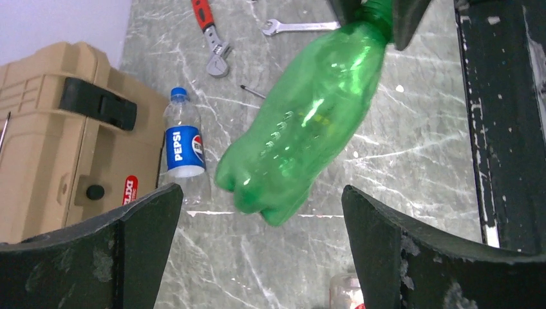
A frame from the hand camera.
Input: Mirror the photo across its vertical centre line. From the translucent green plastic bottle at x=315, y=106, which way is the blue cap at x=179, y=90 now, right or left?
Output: right
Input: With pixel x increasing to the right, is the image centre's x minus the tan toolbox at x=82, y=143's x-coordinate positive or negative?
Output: positive
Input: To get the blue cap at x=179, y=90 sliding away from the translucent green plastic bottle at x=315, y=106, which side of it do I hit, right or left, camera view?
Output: right
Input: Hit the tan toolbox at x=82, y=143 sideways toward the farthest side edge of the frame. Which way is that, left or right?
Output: right
